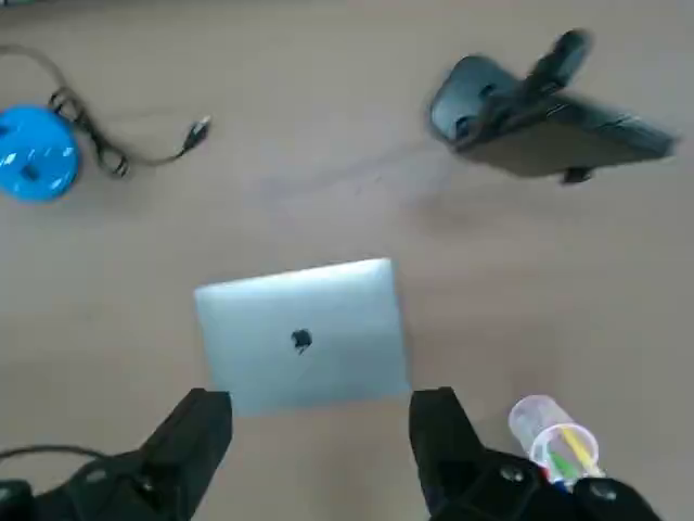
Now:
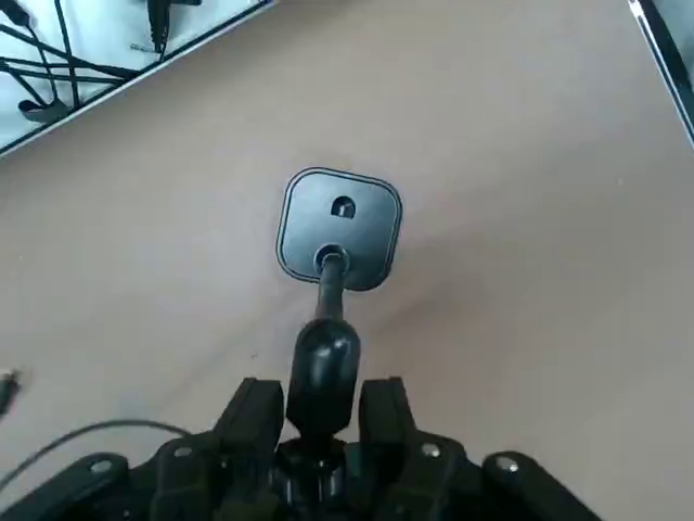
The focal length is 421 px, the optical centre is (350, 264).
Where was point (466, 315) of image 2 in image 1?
[542, 211]
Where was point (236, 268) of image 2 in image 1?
[393, 110]
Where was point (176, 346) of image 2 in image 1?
[327, 149]
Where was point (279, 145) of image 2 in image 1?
[460, 32]
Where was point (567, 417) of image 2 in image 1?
[582, 317]
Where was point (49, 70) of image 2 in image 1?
out of view
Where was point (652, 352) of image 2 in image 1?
[665, 294]
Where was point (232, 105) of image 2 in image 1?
out of view
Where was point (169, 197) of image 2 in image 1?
[368, 39]
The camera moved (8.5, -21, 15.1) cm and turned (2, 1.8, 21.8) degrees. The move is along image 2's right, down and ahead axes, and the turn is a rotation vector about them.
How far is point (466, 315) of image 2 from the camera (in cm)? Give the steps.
In image 1: (542, 211)
Lens distortion: small
Without the rotation = (542, 211) rotated by (-2, -1.8, -21.8) degrees = (496, 162)
Parallax in y = 162 - 315 = -153 px
Pixels from centre = 162 - 264 = -102 px
Depth = (focal length * move down - pixels from centre * move ahead) / parallax = (421 * (-21) - (-102) * 15.1) / (-153) = (-8841 - (-1540.2)) / (-153) = -7300.8 / (-153) = 47.7 cm
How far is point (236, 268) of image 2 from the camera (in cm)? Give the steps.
In image 1: (393, 110)
Lens distortion: small
Without the rotation = (393, 110) rotated by (-2, -1.8, -21.8) degrees = (323, 124)
Parallax in y = 124 - 268 = -144 px
Pixels from centre = 124 - 264 = -140 px
Depth = (focal length * move down - pixels from centre * move ahead) / parallax = (421 * (-21) - (-140) * 15.1) / (-144) = (-8841 - (-2114)) / (-144) = -6727 / (-144) = 46.7 cm
